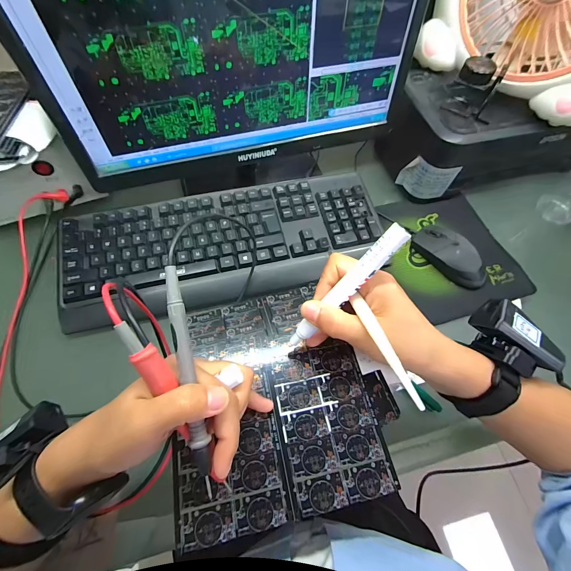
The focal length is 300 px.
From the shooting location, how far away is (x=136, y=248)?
0.39 meters

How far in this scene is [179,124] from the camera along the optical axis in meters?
0.36

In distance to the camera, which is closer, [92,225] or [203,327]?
[203,327]

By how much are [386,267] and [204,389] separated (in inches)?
13.12

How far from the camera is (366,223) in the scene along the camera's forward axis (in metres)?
0.43

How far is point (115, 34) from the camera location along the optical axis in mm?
285

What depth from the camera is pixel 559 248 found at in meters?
0.52

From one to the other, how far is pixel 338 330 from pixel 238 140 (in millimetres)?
312

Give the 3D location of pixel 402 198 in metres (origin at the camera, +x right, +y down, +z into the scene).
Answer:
(0.204, -0.151, 0.518)

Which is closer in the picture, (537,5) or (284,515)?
(284,515)

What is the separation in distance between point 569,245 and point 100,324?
0.74 metres

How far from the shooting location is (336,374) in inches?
10.64

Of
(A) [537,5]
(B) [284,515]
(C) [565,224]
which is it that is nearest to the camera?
(B) [284,515]

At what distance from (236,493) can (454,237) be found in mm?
417

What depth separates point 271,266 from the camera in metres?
0.40

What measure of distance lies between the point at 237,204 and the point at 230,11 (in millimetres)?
203

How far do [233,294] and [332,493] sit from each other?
258 mm

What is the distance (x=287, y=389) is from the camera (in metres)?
0.26

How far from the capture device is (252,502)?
0.721ft

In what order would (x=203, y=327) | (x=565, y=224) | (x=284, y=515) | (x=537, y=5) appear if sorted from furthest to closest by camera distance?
1. (x=565, y=224)
2. (x=537, y=5)
3. (x=203, y=327)
4. (x=284, y=515)

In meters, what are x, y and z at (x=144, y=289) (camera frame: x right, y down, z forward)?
(-0.172, 0.005, 0.365)

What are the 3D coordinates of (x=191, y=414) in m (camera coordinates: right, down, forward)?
(-0.053, 0.072, 0.168)

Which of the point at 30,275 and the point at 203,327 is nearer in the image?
the point at 203,327
